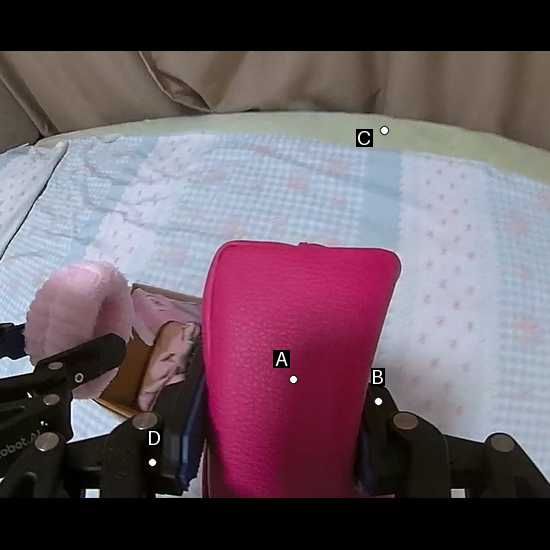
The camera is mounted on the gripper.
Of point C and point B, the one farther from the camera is point C.
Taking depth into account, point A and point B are 3.0 cm apart.
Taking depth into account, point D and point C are 75.3 cm apart.
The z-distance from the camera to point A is 8.1 cm.
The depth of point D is 6.8 cm.
